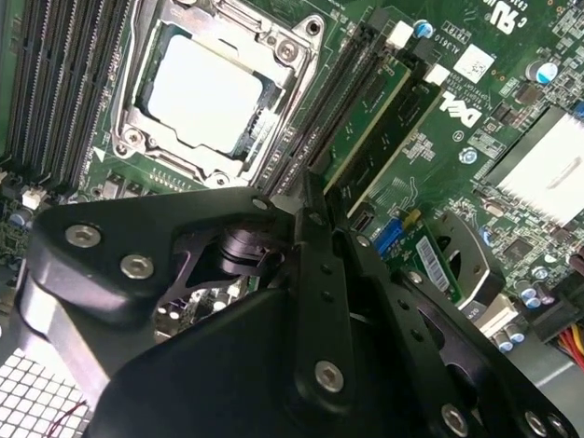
the spot at column 45, row 274 camera distance (inches): 2.6
range to the spot at column 487, row 175 (inches): 7.1
the spot at column 412, row 351 distance from the spot at column 441, row 103 (inches): 4.9
Euclidean distance the spot at column 487, row 175 to the spot at column 208, row 79 (inches): 5.5
Distance (the spot at column 538, row 175, the spot at column 433, row 210) (inches): 1.9
estimated depth of the spot at column 412, row 351 (inches): 3.1
closest to lens, the spot at column 433, row 210 or the spot at column 441, row 103: spot at column 441, row 103
